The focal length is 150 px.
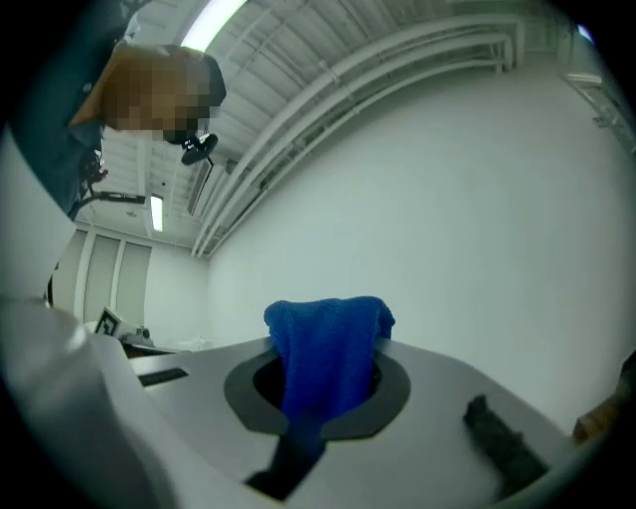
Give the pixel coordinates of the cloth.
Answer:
(328,347)

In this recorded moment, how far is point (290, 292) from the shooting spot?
1204mm

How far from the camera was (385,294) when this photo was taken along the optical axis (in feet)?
2.414

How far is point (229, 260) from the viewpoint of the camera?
7.683 feet

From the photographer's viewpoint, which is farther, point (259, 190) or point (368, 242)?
point (259, 190)

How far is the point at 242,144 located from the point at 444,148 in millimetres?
1897

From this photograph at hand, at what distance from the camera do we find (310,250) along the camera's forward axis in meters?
1.155

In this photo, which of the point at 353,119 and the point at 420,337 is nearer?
the point at 420,337

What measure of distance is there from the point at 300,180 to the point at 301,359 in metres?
1.599

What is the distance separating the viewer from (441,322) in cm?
53.2

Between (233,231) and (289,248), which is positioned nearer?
(289,248)

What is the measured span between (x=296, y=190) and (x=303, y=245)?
0.622 meters

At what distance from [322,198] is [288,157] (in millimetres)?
718

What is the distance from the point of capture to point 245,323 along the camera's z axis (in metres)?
1.621

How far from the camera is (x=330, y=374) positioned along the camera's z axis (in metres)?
0.064

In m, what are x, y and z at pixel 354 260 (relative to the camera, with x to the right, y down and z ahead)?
(0.199, 0.047, 0.896)

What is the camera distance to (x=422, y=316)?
23.35 inches

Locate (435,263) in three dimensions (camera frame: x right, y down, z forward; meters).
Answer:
(0.536, 0.051, 0.605)
